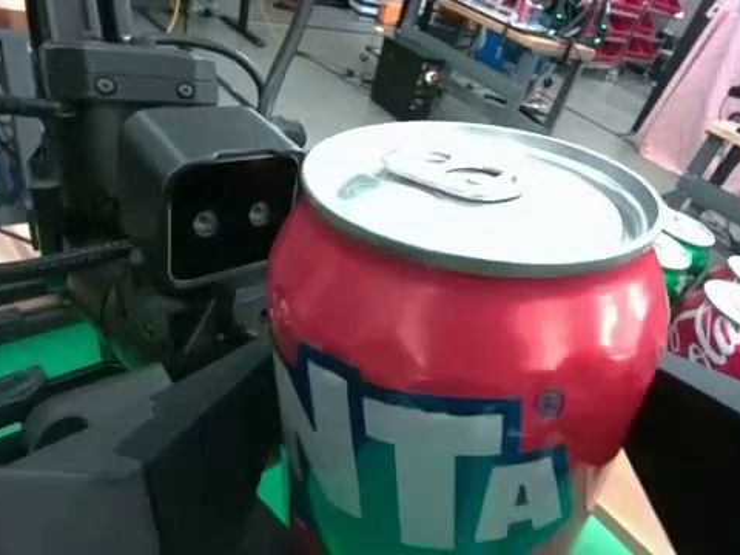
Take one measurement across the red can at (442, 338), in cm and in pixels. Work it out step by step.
Physical span ~ 6.0 cm
Opposite edges: (273, 338), (665, 338)
Span in the image = 665 - 273 = 392 px
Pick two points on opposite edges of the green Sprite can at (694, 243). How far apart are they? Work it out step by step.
Physical span ~ 4.7 cm
Opposite edges: (676, 212), (707, 264)
Span in the image = sqrt((707 - 676)**2 + (264 - 212)**2) = 61 px
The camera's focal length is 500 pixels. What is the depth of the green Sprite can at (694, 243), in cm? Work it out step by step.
Depth = focal length * physical span / span in the image = 500 * 4.7 / 61 = 38.5 cm
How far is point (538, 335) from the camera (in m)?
0.064
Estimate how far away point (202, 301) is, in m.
0.158
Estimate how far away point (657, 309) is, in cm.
7.6
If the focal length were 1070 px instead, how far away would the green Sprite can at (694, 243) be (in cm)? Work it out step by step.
Depth = focal length * physical span / span in the image = 1070 * 4.7 / 61 = 82.4 cm
